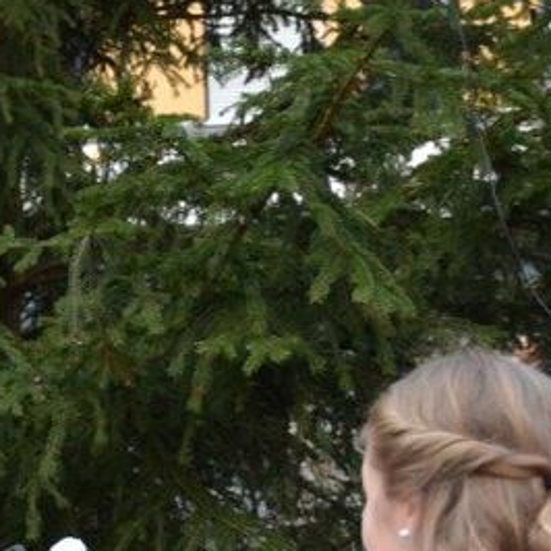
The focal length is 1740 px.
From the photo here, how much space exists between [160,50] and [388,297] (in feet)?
8.14

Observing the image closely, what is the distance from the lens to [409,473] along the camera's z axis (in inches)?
77.5

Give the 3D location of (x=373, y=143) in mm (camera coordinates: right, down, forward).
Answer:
(222, -298, 4024)

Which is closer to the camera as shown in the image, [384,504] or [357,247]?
[384,504]

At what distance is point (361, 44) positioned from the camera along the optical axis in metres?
3.73

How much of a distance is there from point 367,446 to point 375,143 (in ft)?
6.72

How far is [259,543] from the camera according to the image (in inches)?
160

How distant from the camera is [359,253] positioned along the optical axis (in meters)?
3.67

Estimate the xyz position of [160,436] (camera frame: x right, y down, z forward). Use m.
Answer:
(-0.28, 0.39, 4.22)

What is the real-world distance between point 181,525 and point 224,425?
0.88 feet

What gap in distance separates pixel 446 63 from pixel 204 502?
46.5 inches

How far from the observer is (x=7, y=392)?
3967mm

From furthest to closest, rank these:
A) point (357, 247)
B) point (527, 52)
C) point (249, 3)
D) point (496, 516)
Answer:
point (249, 3) → point (527, 52) → point (357, 247) → point (496, 516)

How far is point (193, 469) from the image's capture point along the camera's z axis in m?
4.29

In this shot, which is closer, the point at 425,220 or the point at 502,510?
the point at 502,510

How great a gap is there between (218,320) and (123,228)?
0.95 ft

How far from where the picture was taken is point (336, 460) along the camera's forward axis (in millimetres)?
4452

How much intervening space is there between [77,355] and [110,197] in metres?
0.42

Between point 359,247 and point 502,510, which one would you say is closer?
point 502,510

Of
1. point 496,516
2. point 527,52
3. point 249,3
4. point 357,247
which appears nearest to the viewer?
point 496,516

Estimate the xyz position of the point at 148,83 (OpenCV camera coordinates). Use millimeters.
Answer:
(-422, -633, 5798)

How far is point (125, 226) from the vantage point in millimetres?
3699

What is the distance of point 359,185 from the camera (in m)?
4.17
